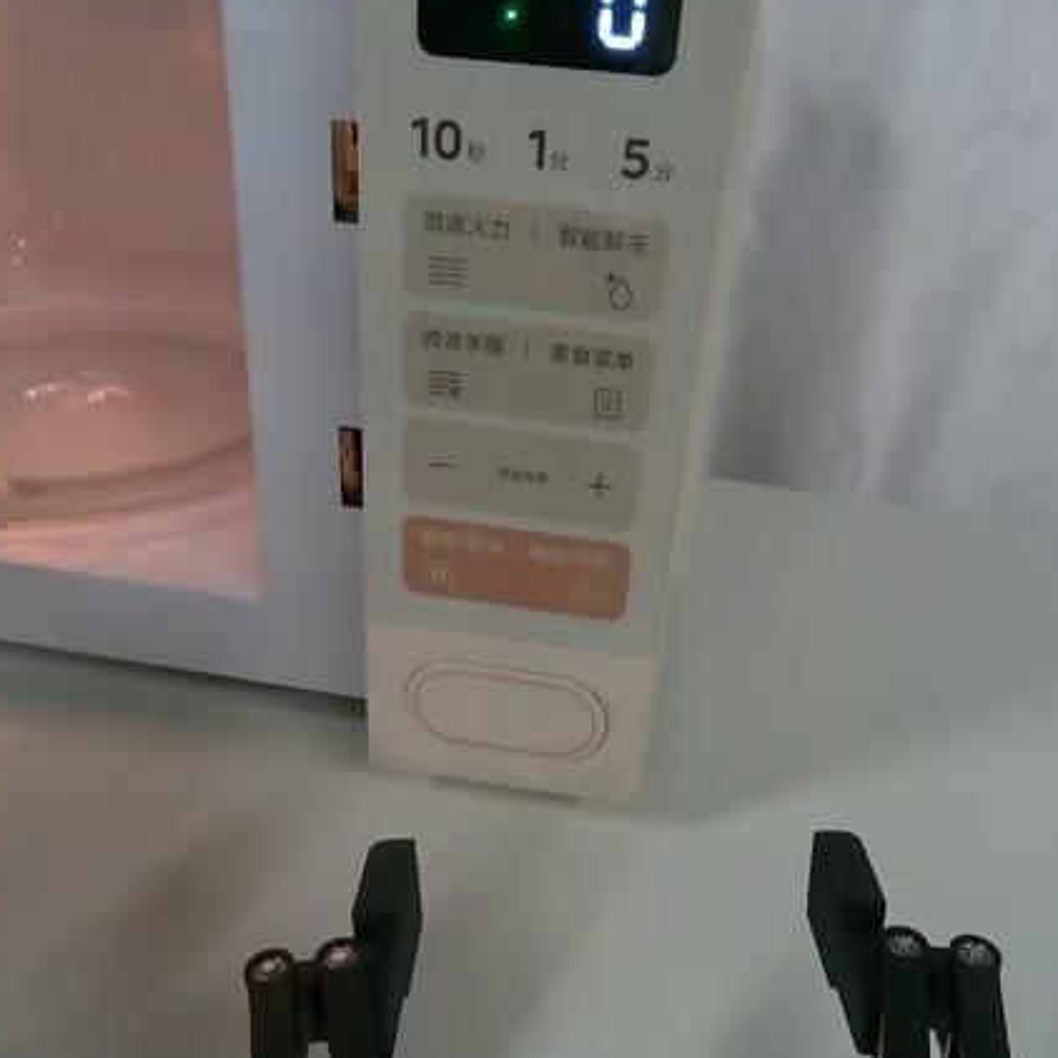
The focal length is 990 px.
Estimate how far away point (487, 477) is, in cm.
24.4
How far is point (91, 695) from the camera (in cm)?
32.7
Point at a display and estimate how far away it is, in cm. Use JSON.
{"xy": [620, 6], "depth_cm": 19.3}
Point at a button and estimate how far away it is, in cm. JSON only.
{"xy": [502, 715], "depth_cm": 27.9}
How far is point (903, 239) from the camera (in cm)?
54.3
